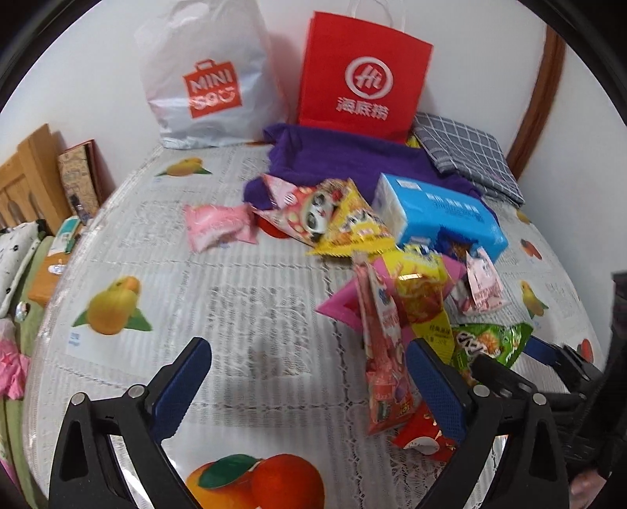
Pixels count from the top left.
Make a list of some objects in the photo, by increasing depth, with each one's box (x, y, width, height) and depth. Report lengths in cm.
red snack bag: [392, 401, 63, 61]; 11.4 cm
red snack bag: [354, 254, 59, 180]; 12.3 cm
green snack bag: [451, 323, 82, 62]; 12.8 cm
yellow snack bag: [385, 248, 70, 117]; 14.4 cm
pink snack package: [316, 255, 150, 86]; 15.9 cm
pink snack package: [451, 247, 58, 69]; 17.9 cm
yellow snack bag: [308, 179, 87, 78]; 18.5 cm
blue tissue pack: [373, 174, 135, 88]; 20.0 cm
pink snack package: [183, 203, 74, 50]; 20.8 cm
red snack bag: [254, 175, 92, 71]; 21.0 cm
purple cloth: [243, 123, 239, 87]; 36.1 cm
gray checkered cloth: [412, 113, 112, 93]; 44.9 cm

